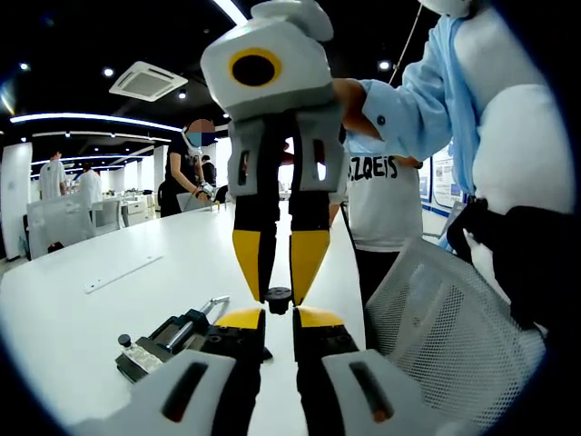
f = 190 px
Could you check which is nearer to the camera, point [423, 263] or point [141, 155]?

Point [423, 263]

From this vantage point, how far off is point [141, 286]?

34 centimetres

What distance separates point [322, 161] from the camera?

11 centimetres

